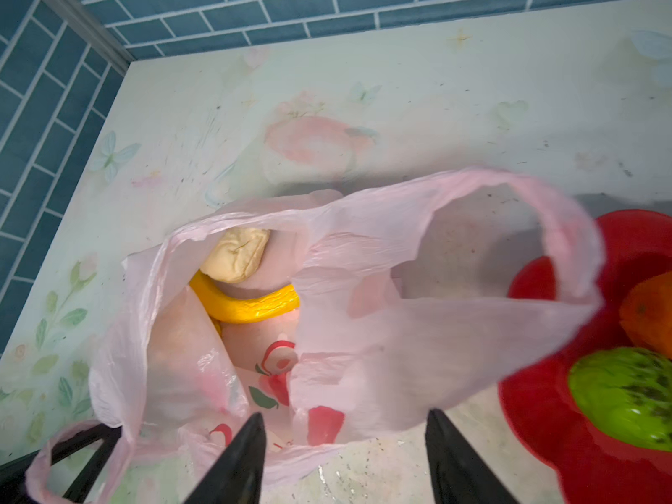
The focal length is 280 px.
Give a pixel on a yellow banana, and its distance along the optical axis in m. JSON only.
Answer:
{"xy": [255, 305], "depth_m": 0.337}

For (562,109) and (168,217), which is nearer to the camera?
(562,109)

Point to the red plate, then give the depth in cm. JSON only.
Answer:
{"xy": [543, 414], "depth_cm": 23.5}

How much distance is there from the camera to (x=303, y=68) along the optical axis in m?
0.476

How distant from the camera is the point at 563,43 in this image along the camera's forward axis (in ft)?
1.190

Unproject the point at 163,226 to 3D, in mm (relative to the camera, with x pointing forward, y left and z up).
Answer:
(457, 272, 37)

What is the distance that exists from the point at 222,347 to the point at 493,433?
0.892ft

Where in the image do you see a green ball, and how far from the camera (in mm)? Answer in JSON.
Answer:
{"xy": [639, 398], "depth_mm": 183}

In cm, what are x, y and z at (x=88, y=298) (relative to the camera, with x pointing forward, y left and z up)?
(45.3, 38.9, -6.9)

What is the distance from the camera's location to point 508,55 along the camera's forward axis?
37.9cm

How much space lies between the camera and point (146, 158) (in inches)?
20.37

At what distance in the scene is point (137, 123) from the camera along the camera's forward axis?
55.4cm

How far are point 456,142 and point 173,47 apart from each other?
611 millimetres

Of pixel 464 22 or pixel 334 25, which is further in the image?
pixel 334 25

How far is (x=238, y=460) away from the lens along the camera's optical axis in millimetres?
73

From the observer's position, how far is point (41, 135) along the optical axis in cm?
54.4

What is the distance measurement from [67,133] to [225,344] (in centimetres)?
55.0

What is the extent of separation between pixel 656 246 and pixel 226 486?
35.6 cm

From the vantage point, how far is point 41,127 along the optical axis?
21.38 inches

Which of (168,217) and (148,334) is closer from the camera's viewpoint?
(148,334)
